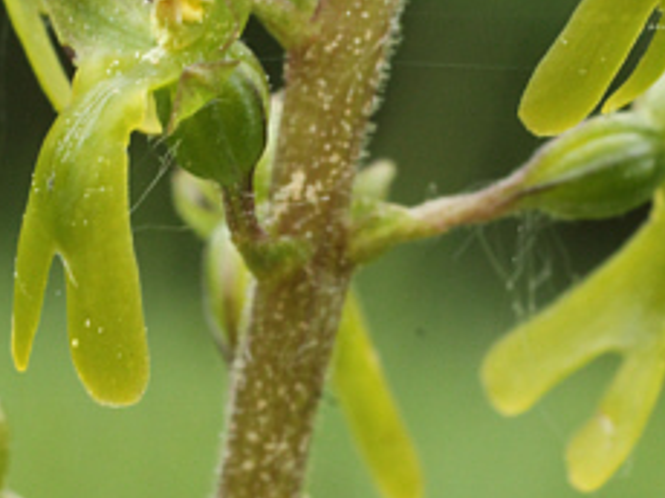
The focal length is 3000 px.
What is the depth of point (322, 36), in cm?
10.1
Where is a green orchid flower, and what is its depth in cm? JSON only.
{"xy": [105, 128], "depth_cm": 9.6}
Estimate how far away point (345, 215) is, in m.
0.102
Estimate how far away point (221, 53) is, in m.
0.094
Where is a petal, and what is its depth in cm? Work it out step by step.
Location: (88, 238)
Edges: (91, 82), (91, 395)
Span in pixels = 395 - 82 = 313 px
Physical span ≈ 1.0 cm
Distance from the camera = focal length × physical span / span in pixels = 3000 × 1.0 / 313 = 9.6 cm
